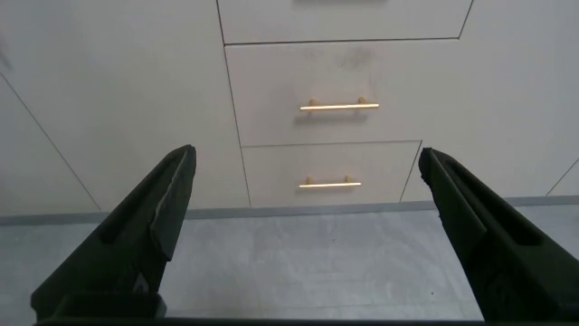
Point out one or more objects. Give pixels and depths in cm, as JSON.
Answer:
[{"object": "drawers", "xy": [339, 91], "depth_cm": 59.1}]

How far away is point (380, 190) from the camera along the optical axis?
0.829 metres

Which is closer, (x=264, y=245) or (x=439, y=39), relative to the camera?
(x=439, y=39)

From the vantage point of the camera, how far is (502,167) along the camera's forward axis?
2.614ft

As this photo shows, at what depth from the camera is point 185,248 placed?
806mm

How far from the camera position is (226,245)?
0.801m

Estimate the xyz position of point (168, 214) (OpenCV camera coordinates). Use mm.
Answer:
(-39, 17, 95)

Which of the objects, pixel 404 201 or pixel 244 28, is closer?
pixel 244 28

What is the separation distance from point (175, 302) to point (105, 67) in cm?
54.0

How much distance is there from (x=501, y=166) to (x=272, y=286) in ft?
2.243

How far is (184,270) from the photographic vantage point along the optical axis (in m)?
0.763

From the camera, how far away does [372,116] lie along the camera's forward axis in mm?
642

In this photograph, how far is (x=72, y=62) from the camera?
20.21 inches

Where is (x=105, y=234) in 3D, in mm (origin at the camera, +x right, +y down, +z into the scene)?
(-48, 19, 78)

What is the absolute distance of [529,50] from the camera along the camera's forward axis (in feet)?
1.835

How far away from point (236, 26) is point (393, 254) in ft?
2.139

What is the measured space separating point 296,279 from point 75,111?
0.608 m
